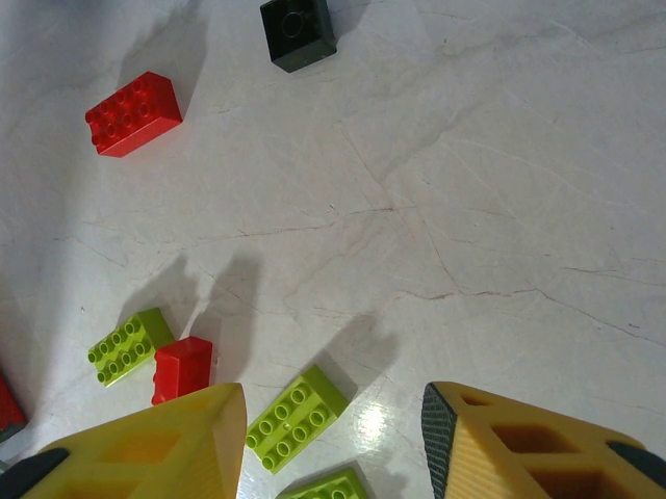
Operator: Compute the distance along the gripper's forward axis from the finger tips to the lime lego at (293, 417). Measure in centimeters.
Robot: Approx. 10.2cm.
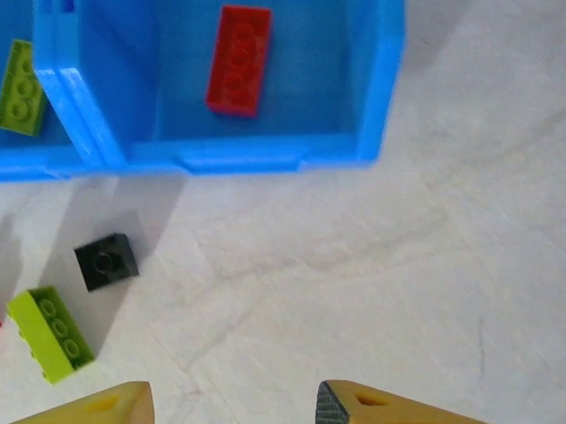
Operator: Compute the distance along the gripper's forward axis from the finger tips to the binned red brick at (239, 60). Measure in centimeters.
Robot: Approx. 22.9cm.
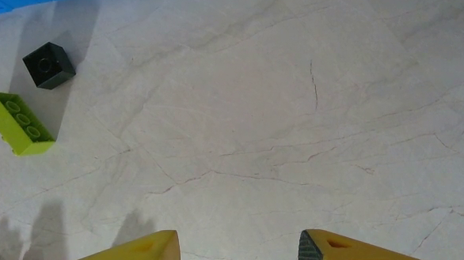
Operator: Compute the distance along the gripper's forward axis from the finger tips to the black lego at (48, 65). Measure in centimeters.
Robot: Approx. 21.4cm.
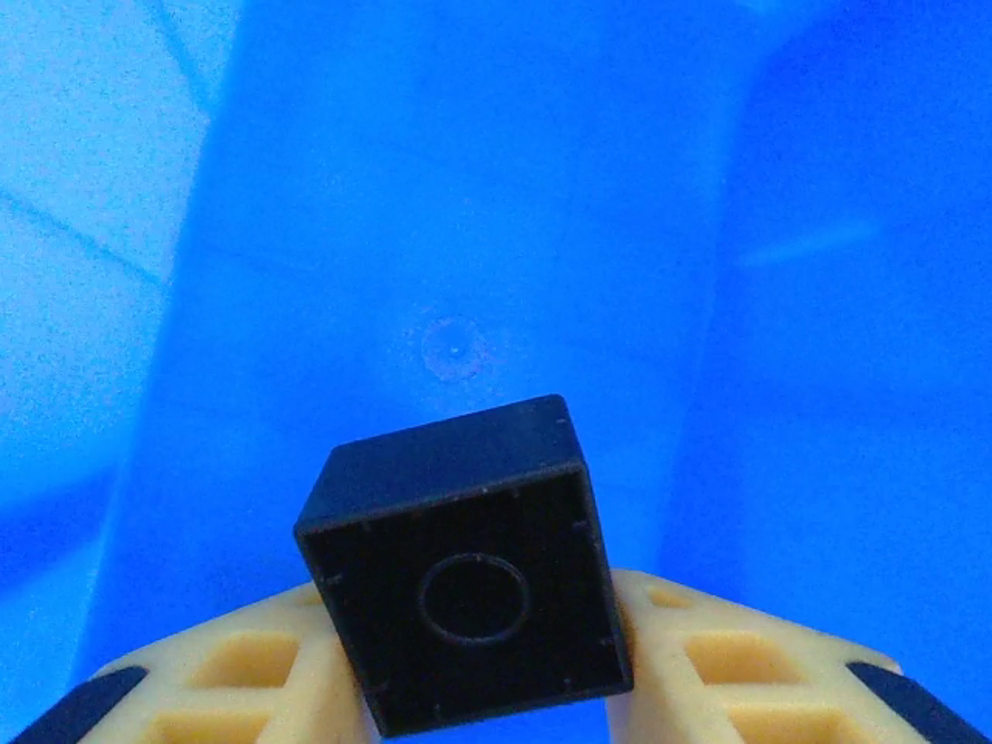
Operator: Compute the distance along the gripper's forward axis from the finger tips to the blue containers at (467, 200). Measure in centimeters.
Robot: Approx. 8.0cm.
